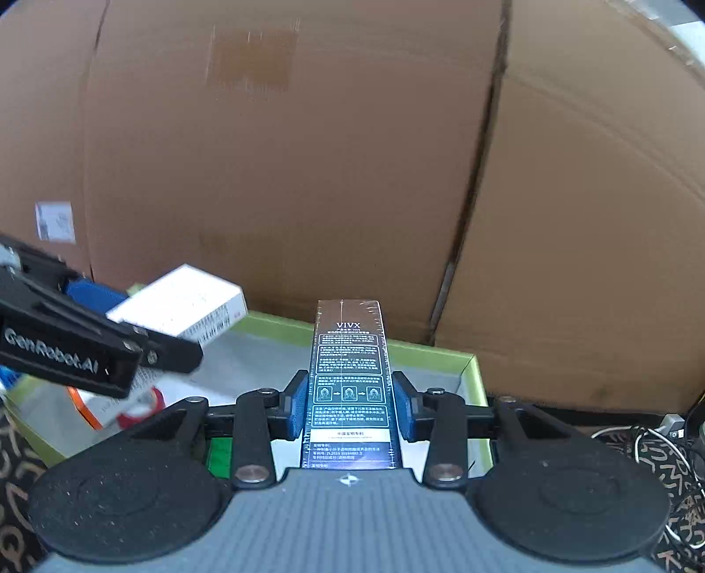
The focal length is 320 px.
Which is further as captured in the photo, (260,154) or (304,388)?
(260,154)

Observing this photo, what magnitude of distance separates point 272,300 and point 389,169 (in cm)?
14.7

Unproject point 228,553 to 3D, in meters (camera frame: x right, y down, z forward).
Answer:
(-0.018, 0.037, 0.034)

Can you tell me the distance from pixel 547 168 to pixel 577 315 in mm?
154

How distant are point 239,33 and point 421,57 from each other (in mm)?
137

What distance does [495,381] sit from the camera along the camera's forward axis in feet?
1.032

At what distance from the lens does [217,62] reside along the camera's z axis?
188mm

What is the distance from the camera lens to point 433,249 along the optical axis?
25.5 centimetres

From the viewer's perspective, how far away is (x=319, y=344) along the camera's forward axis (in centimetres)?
14.2

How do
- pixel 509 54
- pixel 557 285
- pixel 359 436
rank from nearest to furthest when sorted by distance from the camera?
pixel 359 436, pixel 509 54, pixel 557 285

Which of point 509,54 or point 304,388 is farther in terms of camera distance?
point 509,54

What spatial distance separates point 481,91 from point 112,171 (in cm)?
31.8

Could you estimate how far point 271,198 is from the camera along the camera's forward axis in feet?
0.785

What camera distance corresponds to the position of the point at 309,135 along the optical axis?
0.218 m

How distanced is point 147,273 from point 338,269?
0.600ft

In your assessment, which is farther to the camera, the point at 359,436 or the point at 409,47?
the point at 409,47

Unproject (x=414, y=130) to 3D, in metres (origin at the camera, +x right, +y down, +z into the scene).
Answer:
(0.047, -0.120, 0.213)

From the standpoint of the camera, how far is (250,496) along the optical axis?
0.048 m

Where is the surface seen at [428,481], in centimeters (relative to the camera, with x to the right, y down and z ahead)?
(1.5, 3.5, 5.4)

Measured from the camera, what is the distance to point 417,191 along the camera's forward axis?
0.235 metres

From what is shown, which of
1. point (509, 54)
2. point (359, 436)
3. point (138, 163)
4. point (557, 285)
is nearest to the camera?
point (359, 436)

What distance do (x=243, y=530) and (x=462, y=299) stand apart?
262 mm

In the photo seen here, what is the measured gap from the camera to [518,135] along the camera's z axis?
8.18 inches
